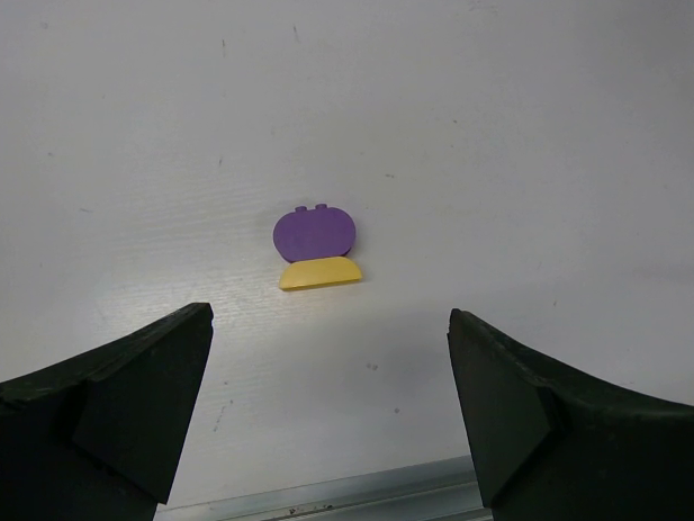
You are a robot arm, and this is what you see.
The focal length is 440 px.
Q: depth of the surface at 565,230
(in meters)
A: 0.383 m or so.
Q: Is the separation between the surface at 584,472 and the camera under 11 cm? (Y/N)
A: Y
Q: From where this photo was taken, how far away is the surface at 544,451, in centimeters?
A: Approximately 7.7 cm.
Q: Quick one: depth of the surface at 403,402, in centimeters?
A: I'd say 35.6 cm.
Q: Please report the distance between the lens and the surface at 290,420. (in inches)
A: That's 13.7 in.
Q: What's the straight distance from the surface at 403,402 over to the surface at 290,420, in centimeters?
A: Somewhere around 9.1 cm.
